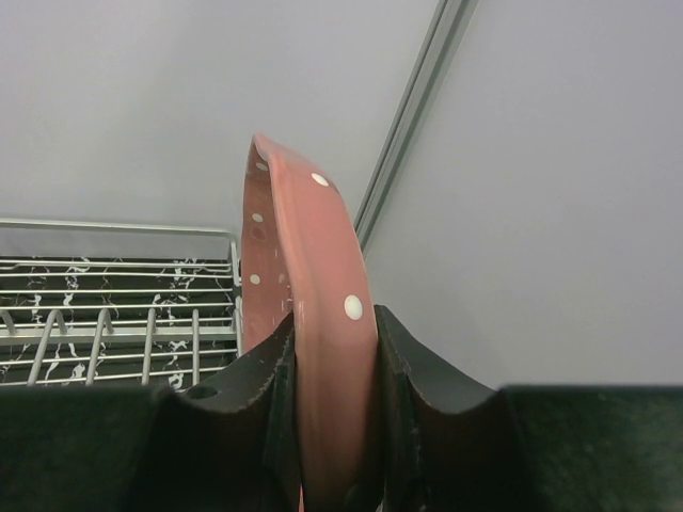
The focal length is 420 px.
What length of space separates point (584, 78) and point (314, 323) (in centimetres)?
33.0

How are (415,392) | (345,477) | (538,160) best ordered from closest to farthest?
1. (415,392)
2. (345,477)
3. (538,160)

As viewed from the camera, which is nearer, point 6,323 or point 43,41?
point 43,41

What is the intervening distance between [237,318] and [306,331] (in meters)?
0.501

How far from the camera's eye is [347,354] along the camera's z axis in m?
0.102

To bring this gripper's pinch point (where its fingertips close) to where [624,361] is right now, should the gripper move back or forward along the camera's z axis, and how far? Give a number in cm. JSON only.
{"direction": "forward", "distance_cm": 13.8}

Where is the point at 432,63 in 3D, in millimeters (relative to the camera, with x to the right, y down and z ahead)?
(100, -228, 480)

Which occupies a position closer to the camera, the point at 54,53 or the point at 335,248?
the point at 335,248

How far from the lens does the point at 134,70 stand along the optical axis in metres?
0.431

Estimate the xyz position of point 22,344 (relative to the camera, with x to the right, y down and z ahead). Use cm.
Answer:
(-37.1, 9.6, 47.4)

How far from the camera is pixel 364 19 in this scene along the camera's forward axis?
0.449 meters

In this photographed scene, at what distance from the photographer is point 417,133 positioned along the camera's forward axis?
534mm

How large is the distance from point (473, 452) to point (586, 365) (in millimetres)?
324

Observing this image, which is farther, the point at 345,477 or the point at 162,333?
the point at 162,333

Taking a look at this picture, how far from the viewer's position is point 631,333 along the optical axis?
284 mm

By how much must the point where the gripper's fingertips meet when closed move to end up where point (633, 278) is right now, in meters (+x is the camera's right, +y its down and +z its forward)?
(0.199, -0.007, 0.134)

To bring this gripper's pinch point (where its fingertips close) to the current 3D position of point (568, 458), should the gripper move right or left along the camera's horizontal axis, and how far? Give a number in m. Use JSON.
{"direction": "right", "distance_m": 0.018}

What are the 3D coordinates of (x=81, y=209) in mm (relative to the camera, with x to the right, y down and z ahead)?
(-340, -66, 532)

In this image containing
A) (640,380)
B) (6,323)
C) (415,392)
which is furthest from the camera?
(6,323)

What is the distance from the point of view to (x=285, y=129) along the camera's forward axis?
1.713 ft

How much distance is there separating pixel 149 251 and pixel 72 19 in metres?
0.306

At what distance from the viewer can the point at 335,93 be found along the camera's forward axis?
1.651ft

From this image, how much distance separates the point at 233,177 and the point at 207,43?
171 mm

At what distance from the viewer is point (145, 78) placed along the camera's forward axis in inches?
17.26

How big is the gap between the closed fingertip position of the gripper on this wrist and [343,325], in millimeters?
45

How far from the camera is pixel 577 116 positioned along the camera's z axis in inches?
12.80
